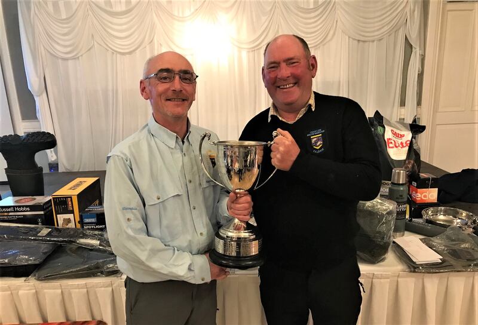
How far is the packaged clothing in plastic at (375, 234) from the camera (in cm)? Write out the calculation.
Edge pixels: (378, 196), (369, 263)
Real size ≈ 27.5 cm
Apparent size = sqrt((378 - 369)^2 + (263 - 196)^2) = 68 px
Focal length ≈ 320 px
Depth = focal length * real size / apparent size = 320 * 27.5 / 68 = 129.4 cm
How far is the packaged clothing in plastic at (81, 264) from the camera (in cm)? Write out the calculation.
Edge pixels: (30, 275), (119, 269)
Real size ≈ 36.1 cm
Apparent size = sqrt((119 - 30)^2 + (275 - 269)^2) = 89 px
Depth = focal length * real size / apparent size = 320 * 36.1 / 89 = 129.8 cm
